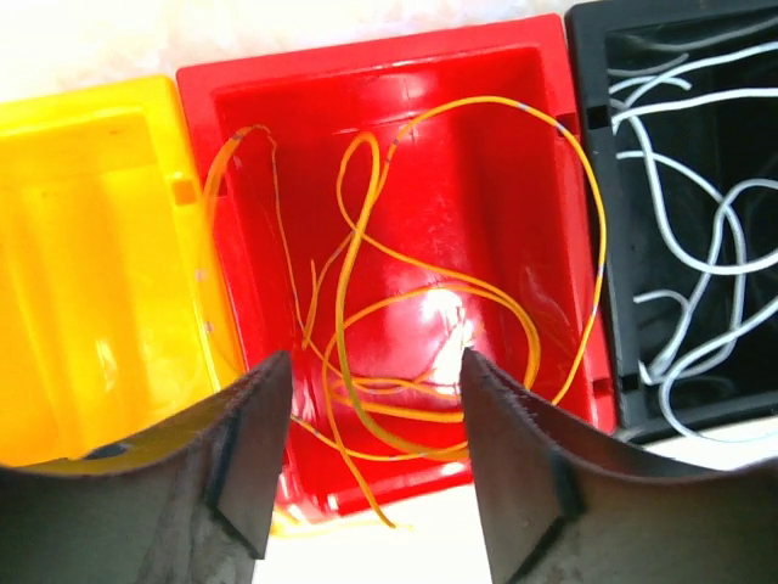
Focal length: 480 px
### If the robot turned its wrist camera as little as possible so that the yellow bin at (117, 333) just slipped out of view, would it turn right or left?
Options: left | right
right

### Which side of the yellow bin at (117, 333) would you tap to send it toward the middle of the picture, right or left?
Options: left | right
left

